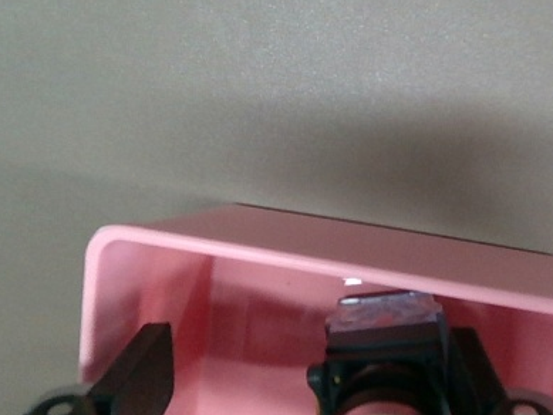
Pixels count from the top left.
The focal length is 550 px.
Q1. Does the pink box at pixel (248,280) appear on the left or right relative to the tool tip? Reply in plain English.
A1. For alignment with the pink box at pixel (248,280), the direction of travel is left.

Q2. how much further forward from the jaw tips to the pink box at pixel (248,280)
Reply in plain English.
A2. The approach-axis offset between the TCP and the pink box at pixel (248,280) is 4 centimeters.

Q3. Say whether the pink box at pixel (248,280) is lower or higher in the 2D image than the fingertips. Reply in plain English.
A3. The pink box at pixel (248,280) is higher in the 2D image.

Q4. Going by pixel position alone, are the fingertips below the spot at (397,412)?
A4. No.

